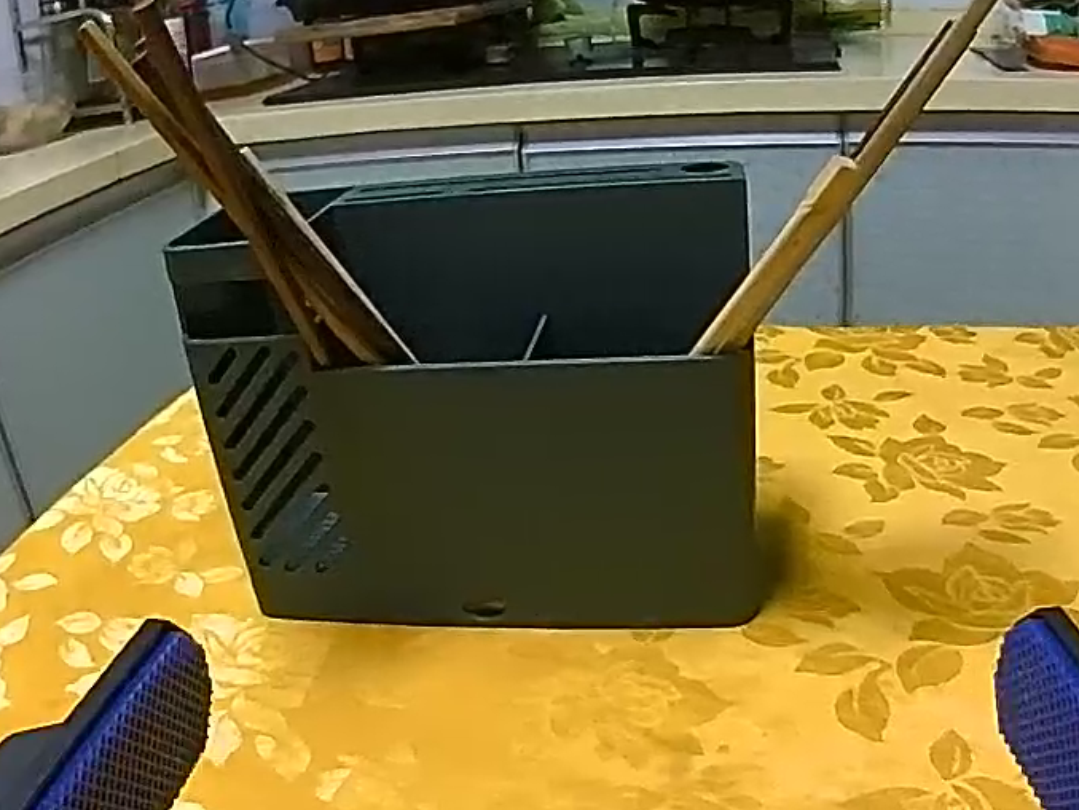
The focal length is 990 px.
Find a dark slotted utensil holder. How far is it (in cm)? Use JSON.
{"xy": [552, 466], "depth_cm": 34.6}
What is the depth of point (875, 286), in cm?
108.9
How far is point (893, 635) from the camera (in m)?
0.351
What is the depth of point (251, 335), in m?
0.344
